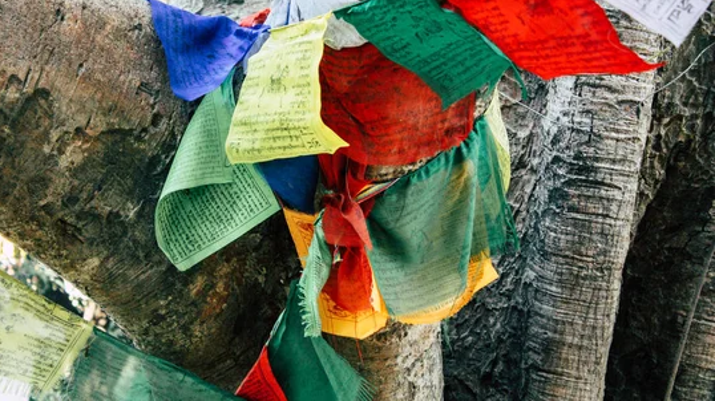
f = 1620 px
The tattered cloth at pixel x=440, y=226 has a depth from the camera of 6.5 feet.
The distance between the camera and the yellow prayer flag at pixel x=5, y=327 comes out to 6.6 feet.
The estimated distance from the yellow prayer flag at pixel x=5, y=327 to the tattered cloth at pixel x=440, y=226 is 1.8 feet.
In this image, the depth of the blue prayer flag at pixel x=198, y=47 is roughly 6.5 feet.
